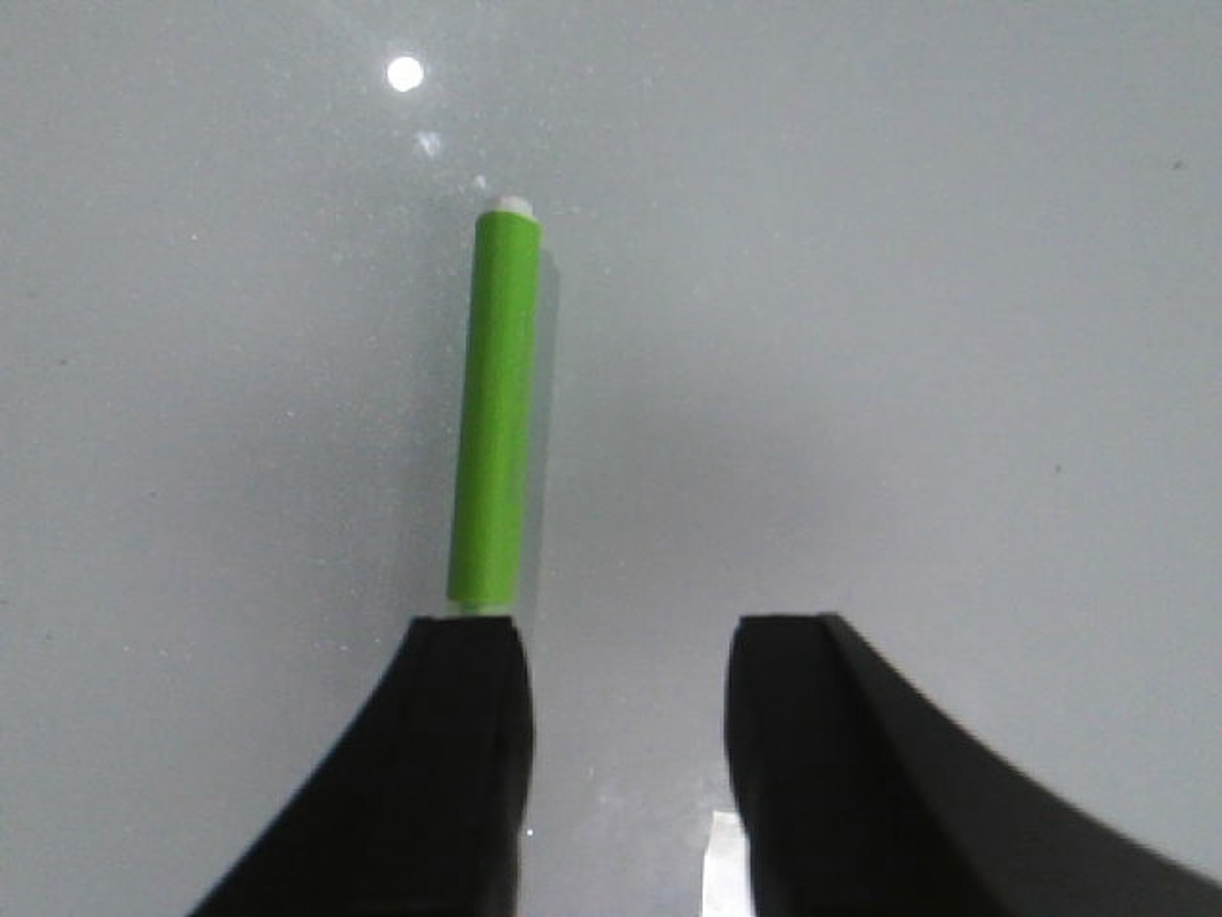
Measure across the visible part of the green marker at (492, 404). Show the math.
Real size ≈ 1.6 cm
Opposite edges: (462, 402), (528, 408)
Apparent size = √((528 - 462)² + (408 - 402)²) = 66 px
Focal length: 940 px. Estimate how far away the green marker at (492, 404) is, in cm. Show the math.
Depth = focal length × real size / apparent size = 940 × 1.6 / 66 = 22.8 cm
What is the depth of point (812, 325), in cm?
23.7
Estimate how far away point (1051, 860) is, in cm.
6.8
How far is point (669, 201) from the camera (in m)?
0.242
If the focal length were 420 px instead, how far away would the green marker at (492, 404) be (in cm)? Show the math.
Depth = focal length × real size / apparent size = 420 × 1.6 / 66 = 10.2 cm
